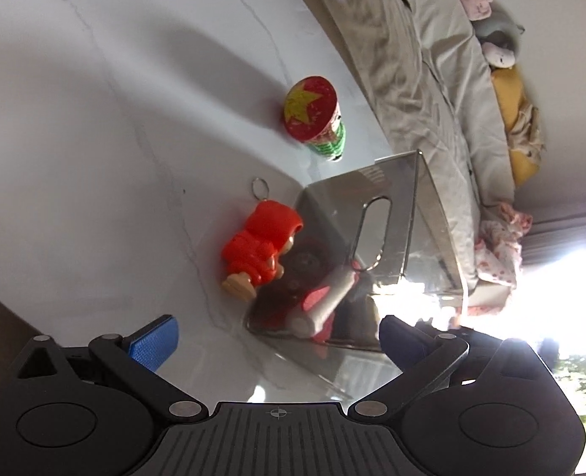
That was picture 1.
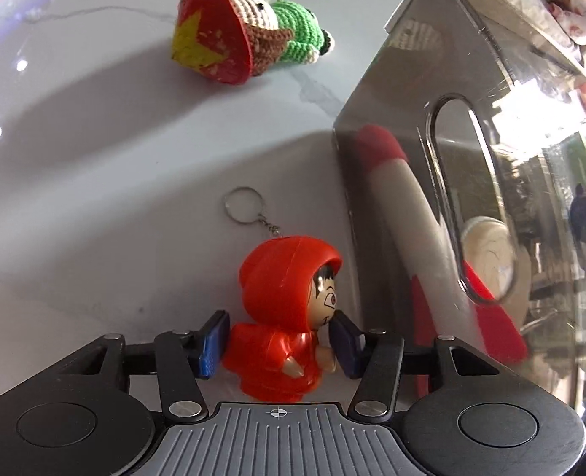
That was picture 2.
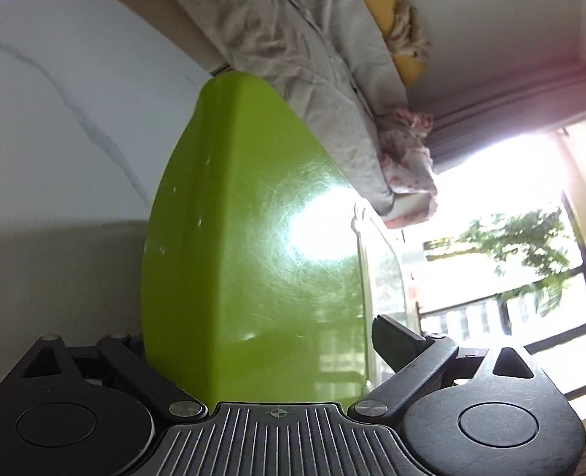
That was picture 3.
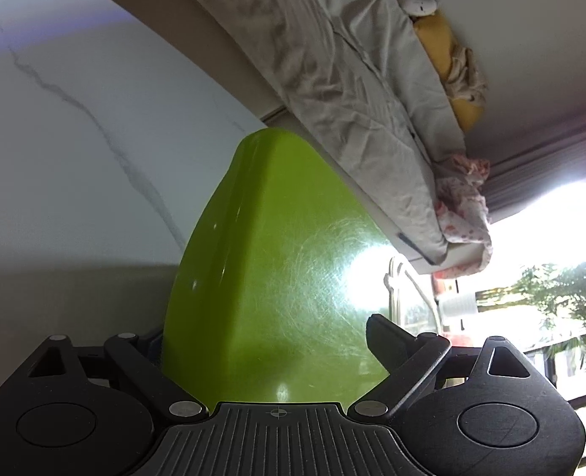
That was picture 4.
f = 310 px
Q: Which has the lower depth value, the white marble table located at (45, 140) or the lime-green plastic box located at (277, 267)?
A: The lime-green plastic box is closer.
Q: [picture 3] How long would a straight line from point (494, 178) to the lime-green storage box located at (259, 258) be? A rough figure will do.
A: Just about 2.88 m.
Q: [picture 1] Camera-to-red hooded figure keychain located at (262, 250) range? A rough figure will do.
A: The depth is 0.25 m.
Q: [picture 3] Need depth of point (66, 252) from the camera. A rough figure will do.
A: That's 0.18 m.
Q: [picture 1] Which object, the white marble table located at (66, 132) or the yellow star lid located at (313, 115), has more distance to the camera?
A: The more distant is the yellow star lid.
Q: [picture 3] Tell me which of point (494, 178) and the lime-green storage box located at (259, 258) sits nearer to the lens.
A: The lime-green storage box located at (259, 258) is nearer.
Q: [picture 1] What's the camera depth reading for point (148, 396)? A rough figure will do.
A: It's about 0.06 m away.
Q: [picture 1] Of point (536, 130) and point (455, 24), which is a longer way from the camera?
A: Point (536, 130) lies farther out.
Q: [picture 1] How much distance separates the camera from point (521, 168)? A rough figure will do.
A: Somewhere near 1.52 m.
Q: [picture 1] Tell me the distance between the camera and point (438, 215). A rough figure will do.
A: About 0.35 m from the camera.
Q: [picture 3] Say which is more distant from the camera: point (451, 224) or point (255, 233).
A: Point (451, 224) is the more distant one.
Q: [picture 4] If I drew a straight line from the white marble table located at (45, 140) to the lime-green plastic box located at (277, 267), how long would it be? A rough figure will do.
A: Best guess: 0.19 m.
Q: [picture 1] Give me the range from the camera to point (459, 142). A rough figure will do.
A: Roughly 1.27 m from the viewpoint.
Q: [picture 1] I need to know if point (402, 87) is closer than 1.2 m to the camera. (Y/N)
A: Y
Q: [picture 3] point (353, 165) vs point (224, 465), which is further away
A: Probably point (353, 165).
